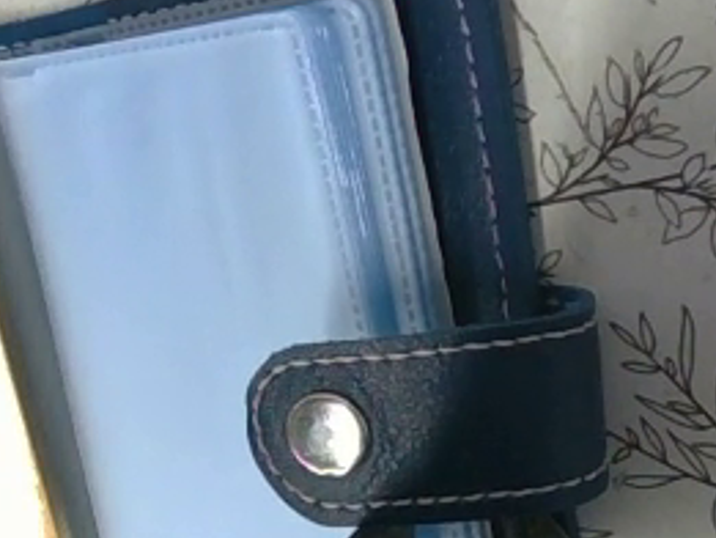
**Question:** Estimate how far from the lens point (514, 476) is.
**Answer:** 12.8 centimetres

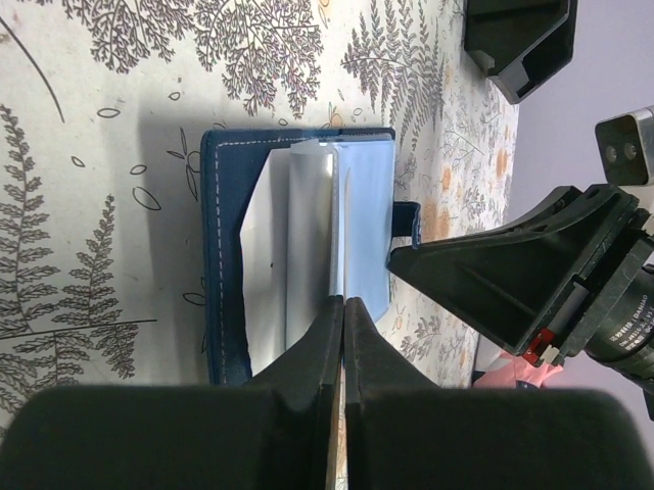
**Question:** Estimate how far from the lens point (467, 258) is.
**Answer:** 23.0 centimetres

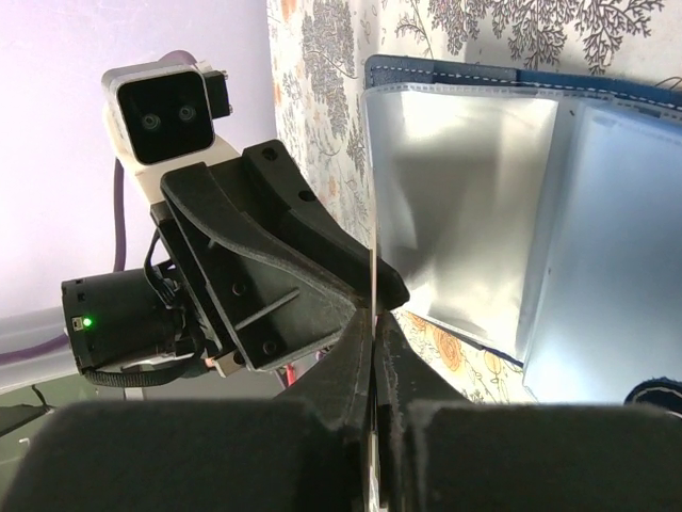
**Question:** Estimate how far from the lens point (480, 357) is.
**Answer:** 20.6 centimetres

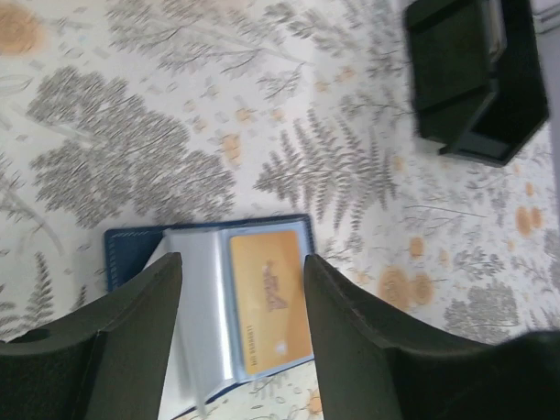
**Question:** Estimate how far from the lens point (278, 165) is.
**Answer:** 29.3 centimetres

